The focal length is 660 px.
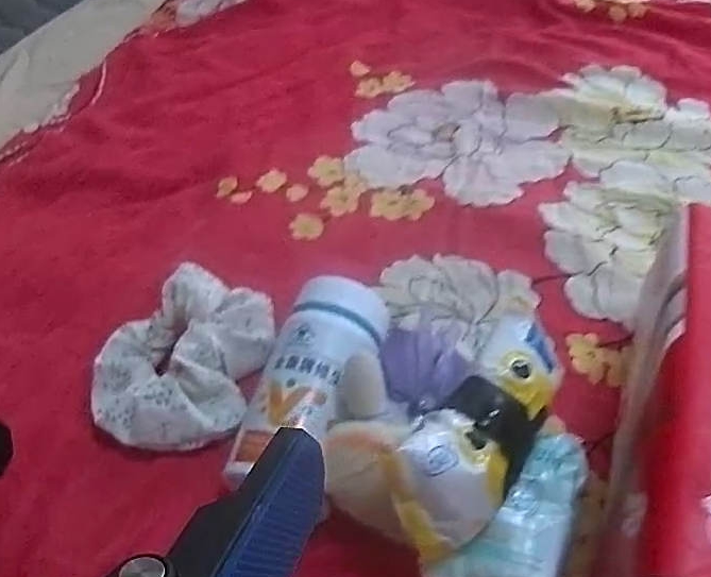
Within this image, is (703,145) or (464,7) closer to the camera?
(703,145)

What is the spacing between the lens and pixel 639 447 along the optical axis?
0.703ft

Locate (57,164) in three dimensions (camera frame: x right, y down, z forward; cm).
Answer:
(-25.1, -9.6, 49.7)

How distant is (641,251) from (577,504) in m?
0.169

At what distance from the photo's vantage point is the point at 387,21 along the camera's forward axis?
23.79 inches

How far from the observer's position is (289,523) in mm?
104

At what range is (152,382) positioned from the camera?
310mm

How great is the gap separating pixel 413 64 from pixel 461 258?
25.4cm

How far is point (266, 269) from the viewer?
0.386 metres

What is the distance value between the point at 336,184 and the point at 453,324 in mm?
150

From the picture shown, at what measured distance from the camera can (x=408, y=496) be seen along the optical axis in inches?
8.60

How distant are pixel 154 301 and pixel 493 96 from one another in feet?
1.000

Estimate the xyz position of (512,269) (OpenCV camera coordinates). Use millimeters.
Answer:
(87, -11, 358)

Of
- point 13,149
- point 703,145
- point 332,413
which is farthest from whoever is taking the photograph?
point 13,149

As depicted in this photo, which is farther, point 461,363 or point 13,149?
point 13,149

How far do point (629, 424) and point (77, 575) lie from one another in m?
0.256

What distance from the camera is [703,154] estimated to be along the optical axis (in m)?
0.419

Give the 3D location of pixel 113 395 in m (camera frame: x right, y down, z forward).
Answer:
(-0.128, 0.055, 0.322)

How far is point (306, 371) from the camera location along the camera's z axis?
0.286 meters

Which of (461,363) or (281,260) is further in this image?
(281,260)

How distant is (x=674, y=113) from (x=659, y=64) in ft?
0.258

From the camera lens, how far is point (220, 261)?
0.394 m

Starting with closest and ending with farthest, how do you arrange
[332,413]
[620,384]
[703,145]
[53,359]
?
[332,413]
[620,384]
[53,359]
[703,145]
